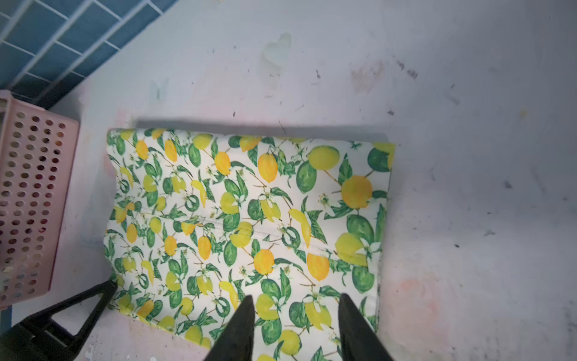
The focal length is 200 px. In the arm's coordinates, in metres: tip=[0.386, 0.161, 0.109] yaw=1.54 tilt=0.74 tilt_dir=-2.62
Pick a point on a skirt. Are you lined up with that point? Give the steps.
Skirt: pixel (250, 219)
Spot straight below the gripper: (332, 268)
Error right in the picture ≈ -0.080 m
Error up in the picture ≈ 0.038 m
Picture right, in the arm's axes = (cos(yaw), sin(yaw)) = (cos(1.54), sin(1.54)) = (0.031, 1.000)
Picture up, in the arm's axes = (-sin(yaw), cos(yaw)) = (-1.000, 0.031)
Move = error right × picture right + error up × picture up = -0.080 × (0.031, 1.000) + 0.038 × (-1.000, 0.031) = (-0.040, -0.079) m
Target = tip + move = (0.386, 0.161) + (-0.040, -0.079) = (0.346, 0.082) m
Length of the move = √((-0.040)² + (-0.079)²) = 0.089 m
Lined up (within 0.02 m)? 0.089 ≥ 0.02, so no
